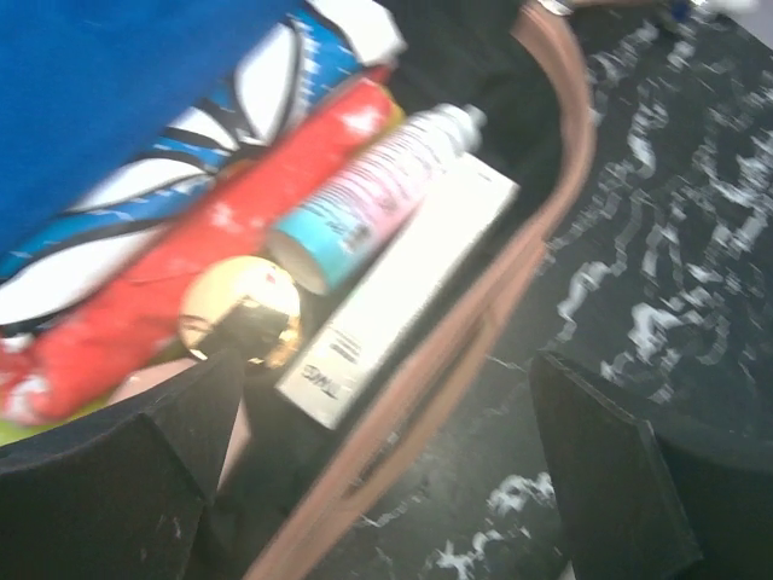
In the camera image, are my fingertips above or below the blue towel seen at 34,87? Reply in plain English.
In the camera image, the fingertips are below the blue towel seen at 34,87.
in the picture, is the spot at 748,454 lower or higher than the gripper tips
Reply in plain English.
The spot at 748,454 is lower in the picture.
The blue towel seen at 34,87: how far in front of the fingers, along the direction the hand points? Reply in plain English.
About 14.4 centimeters.
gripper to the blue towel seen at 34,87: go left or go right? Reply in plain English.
It's left for the blue towel seen at 34,87.
